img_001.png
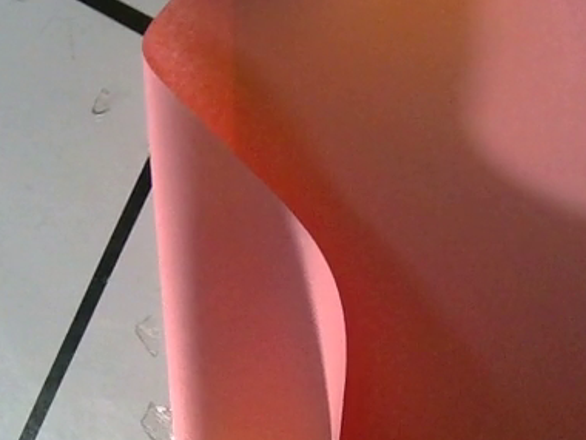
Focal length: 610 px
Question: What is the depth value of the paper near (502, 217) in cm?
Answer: Looks like 8.6 cm.

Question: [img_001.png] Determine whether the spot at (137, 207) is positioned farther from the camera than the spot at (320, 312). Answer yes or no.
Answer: Yes

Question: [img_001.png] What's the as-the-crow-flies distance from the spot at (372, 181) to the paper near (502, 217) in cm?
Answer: Around 2.0 cm.

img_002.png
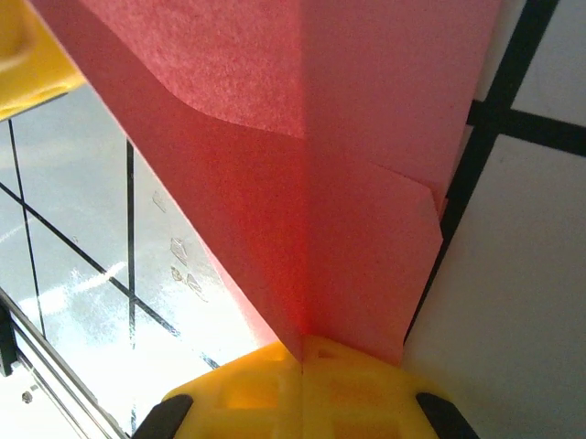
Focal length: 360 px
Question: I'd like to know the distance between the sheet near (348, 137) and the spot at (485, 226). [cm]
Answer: approx 3.0 cm

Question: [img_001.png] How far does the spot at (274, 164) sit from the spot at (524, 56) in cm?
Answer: They're about 4.1 cm apart.

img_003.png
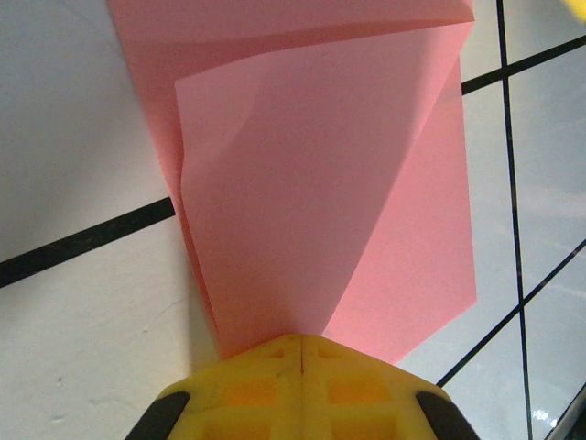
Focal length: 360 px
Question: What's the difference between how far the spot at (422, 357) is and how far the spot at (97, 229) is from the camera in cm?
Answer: 6.1 cm behind.

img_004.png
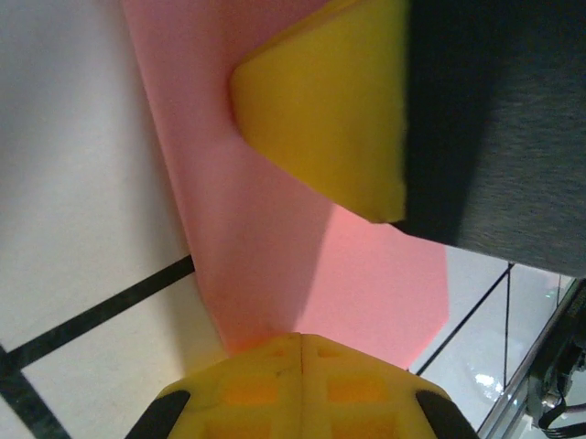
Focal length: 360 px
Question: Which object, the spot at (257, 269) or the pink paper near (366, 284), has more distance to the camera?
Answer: That's the pink paper near (366, 284).

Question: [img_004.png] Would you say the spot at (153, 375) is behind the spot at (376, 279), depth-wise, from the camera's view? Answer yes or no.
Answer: No

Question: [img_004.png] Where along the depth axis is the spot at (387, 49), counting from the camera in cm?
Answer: The spot at (387, 49) sits about 4.5 cm away.

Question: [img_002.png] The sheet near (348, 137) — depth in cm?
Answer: Estimated at 7.1 cm.

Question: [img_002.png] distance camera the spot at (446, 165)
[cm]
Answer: Roughly 6.4 cm from the viewpoint.

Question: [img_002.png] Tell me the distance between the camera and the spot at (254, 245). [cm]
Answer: About 8.9 cm from the camera.

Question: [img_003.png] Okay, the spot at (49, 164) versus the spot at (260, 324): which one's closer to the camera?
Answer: The nearer one is the spot at (49, 164).

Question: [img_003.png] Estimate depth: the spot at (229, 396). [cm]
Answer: Looks like 7.2 cm.

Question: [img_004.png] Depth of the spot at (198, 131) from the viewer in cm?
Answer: Around 7.2 cm.

